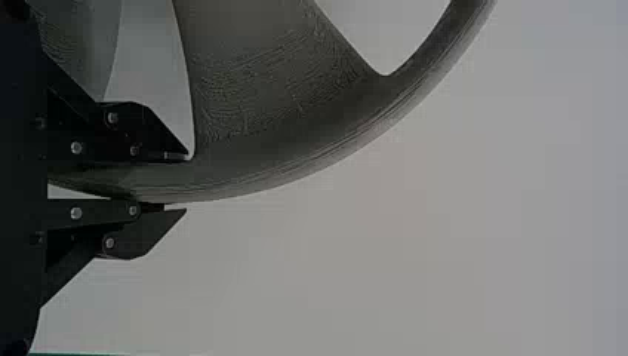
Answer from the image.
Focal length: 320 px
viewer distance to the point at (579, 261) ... 25 cm
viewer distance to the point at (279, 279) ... 25 cm
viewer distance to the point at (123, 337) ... 25 cm
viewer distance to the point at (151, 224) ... 12 cm
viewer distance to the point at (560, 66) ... 23 cm
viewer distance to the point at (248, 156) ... 13 cm
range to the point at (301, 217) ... 24 cm
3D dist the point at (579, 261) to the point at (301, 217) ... 22 cm
